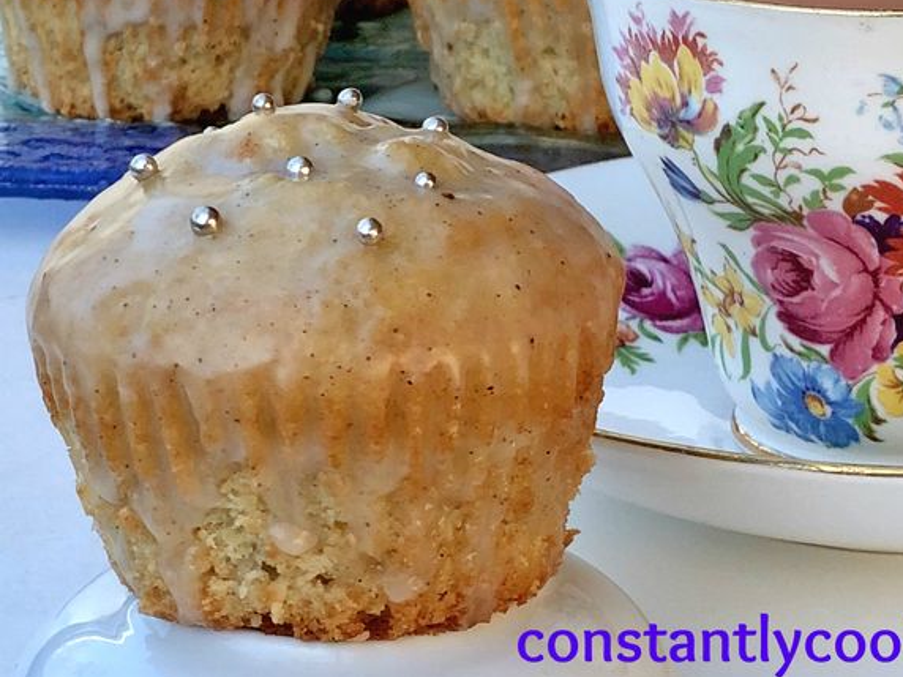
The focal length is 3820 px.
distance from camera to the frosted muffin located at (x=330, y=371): 45 centimeters.
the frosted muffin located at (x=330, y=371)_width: 7 centimeters.
